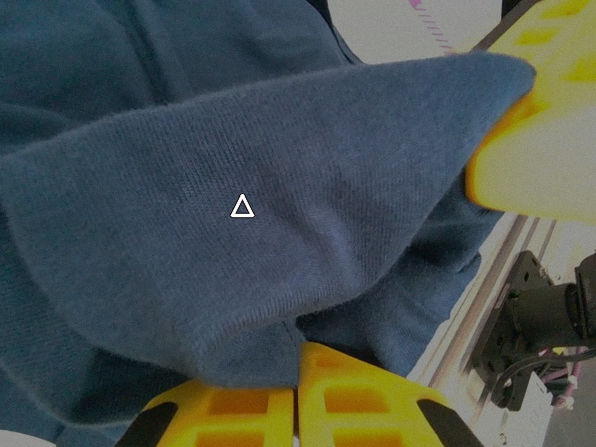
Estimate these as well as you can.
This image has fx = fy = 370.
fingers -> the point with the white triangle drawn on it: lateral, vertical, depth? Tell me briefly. I'd say 0.009 m left, 0.049 m up and 0.014 m back.
